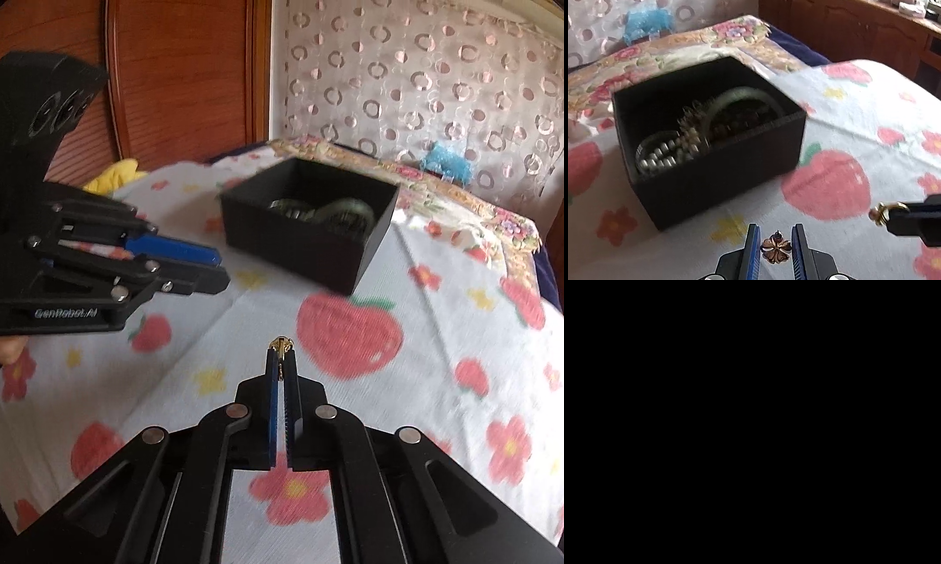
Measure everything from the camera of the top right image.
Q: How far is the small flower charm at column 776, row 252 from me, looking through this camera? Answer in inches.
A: 4.9
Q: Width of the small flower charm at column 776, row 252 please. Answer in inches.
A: 0.6
